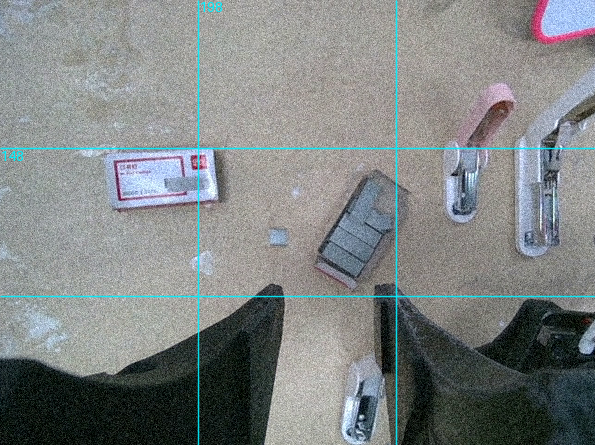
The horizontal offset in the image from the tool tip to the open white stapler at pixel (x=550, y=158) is 16.5 centimetres to the right.
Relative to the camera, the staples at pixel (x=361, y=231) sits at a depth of 30.9 centimetres.
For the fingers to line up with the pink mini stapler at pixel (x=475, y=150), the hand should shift 10.2 centimetres to the right.
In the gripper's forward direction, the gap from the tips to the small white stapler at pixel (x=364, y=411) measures 1.8 centimetres.
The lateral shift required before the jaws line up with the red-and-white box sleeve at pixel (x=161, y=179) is 12.1 centimetres to the left.
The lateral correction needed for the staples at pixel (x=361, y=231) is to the right.
